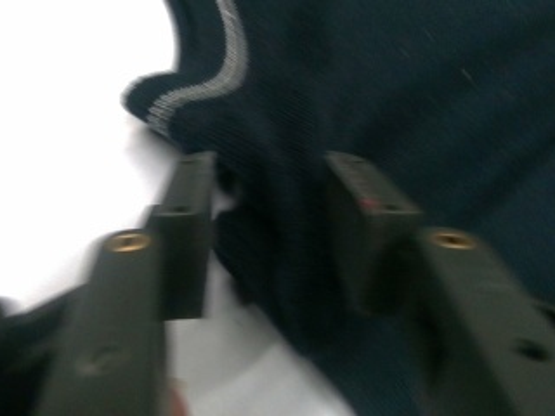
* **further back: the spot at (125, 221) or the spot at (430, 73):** spot at (430, 73)
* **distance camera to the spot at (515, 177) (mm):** 172
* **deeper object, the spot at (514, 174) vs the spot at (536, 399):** spot at (514, 174)
